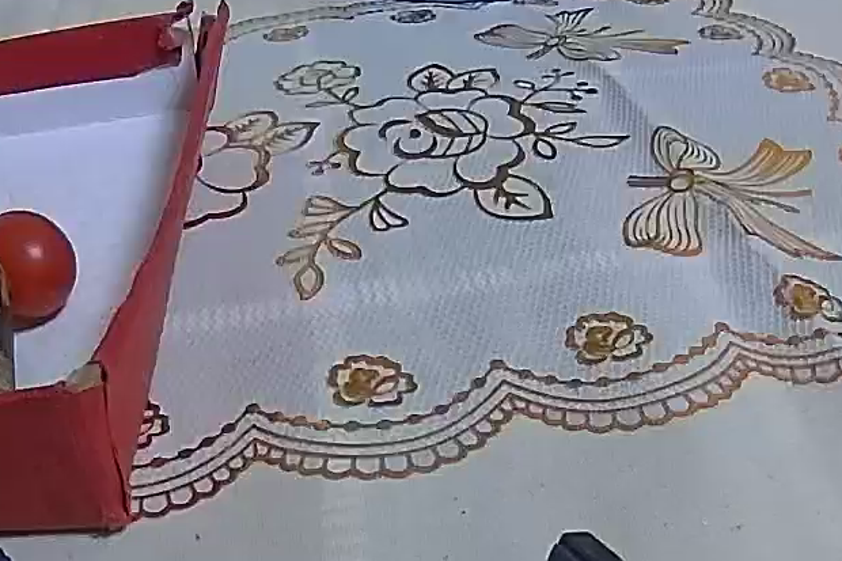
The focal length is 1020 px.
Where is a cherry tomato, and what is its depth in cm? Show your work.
Position in the image: (26, 245)
Endpoints: (8, 212), (56, 311)
Size in pixels = √((56 − 8)² + (311 − 212)²) = 110 px
Real size ≈ 2.6 cm
Depth = focal length × real size ÷ size in pixels = 1020 × 2.6 ÷ 110 = 24.1 cm
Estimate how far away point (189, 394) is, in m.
0.215
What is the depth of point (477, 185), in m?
0.270
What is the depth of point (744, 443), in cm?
17.8
